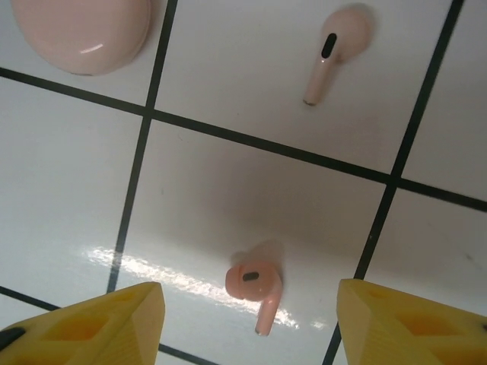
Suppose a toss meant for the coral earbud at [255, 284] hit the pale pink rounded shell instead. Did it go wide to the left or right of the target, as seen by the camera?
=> left
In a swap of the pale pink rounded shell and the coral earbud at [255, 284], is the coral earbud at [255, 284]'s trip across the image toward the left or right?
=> left
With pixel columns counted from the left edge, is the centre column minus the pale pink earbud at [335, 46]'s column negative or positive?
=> negative
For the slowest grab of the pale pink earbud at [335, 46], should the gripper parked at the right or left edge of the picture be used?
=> left
